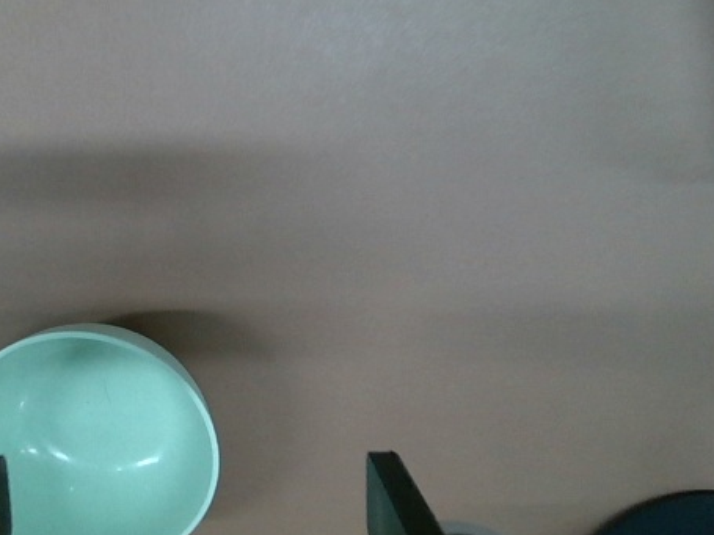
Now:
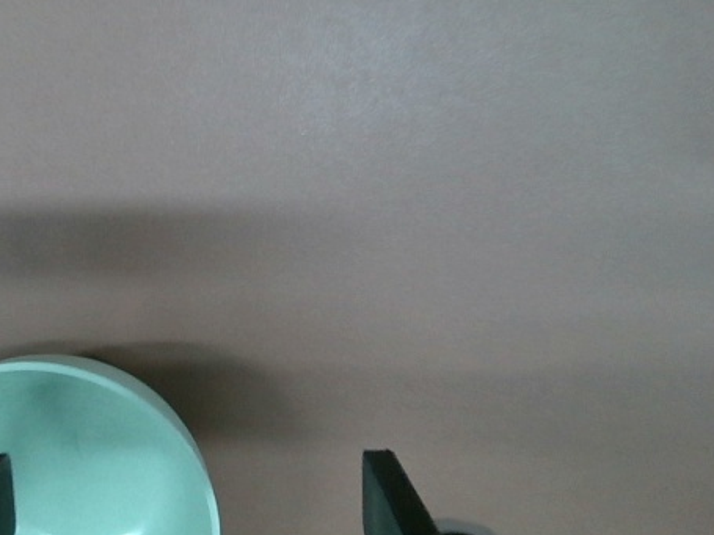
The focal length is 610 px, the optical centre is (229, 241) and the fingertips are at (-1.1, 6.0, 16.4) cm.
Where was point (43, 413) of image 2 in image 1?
[79, 366]
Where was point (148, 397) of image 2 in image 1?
[160, 355]
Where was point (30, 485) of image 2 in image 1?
[71, 422]
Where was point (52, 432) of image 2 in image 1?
[86, 380]
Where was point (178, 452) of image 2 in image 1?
[186, 397]
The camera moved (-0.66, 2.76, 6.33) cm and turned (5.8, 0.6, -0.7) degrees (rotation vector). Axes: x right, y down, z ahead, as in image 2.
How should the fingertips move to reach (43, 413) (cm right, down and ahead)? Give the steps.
Same point in image 1: (79, 366)
Lens distortion: small
Corrected for the turn = (79, 366) rotated by (-5.8, -0.6, 0.7) degrees = (66, 430)
Parallax in x = 66 − 43 = 23 px
Pixels from centre = 66 − 229 = -163 px
Depth = (focal length × move right − pixels from centre × move ahead) ÷ parallax = (610 × (-0.66) − (-163) × 6.33) ÷ 23 = (-402.6 − (-1031.79)) ÷ 23 = 629.19 ÷ 23 = 27.4 cm
Right of the camera = (x − centre x) × depth ÷ focal length = (43 − 229) × 27.4 ÷ 610 = -8.4 cm
Down from the camera = (y − centre y) × depth ÷ focal length = (413 − 241) × 27.4 ÷ 610 = 7.7 cm
Offset = (right, down, depth) − fingertips = (-8.4, 7.7, 27.4) − (-1.1, 6.0, 16.4) = (-7.3, 1.7, 11.0) cm
Between the fingers? no
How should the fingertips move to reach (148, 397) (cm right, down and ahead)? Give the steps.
Same point in image 1: (160, 355)
Lens distortion: small
Corrected for the turn = (160, 355) rotated by (-5.8, -0.6, 0.7) degrees = (150, 420)
Parallax in y = 420 − 397 = 23 px
Pixels from centre = 420 − 241 = 179 px
Depth = (focal length × move down − pixels from centre × move ahead) ÷ parallax = (610 × 2.76 − 179 × 6.33) ÷ 23 = (1683.6 − 1133.07) ÷ 23 = 550.53 ÷ 23 = 23.9 cm
Right of the camera = (x − centre x) × depth ÷ focal length = (148 − 229) × 23.9 ÷ 610 = -3.2 cm
Down from the camera = (y − centre y) × depth ÷ focal length = (397 − 241) × 23.9 ÷ 610 = 6.1 cm
Offset = (right, down, depth) − fingertips = (-3.2, 6.1, 23.9) − (-1.1, 6.0, 16.4) = (-2.1, 0.1, 7.5) cm
Between the fingers? no
